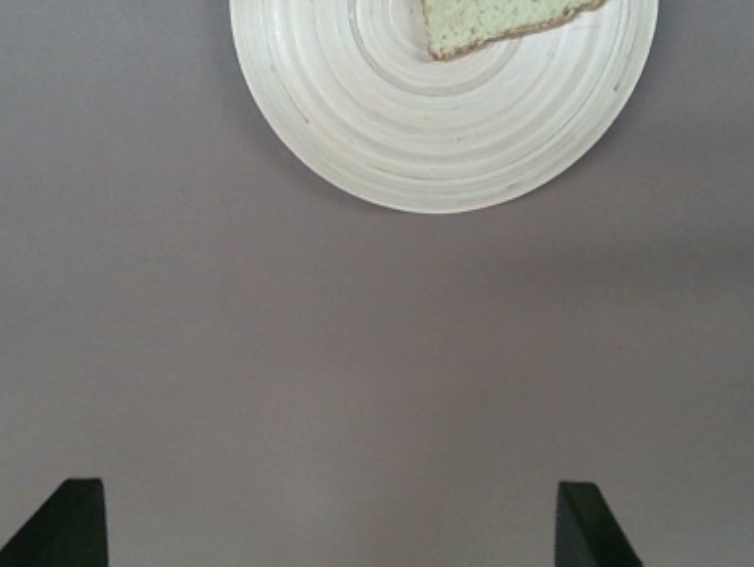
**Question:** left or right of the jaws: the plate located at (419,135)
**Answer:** right

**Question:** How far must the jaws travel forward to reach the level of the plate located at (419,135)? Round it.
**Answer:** 43 centimeters

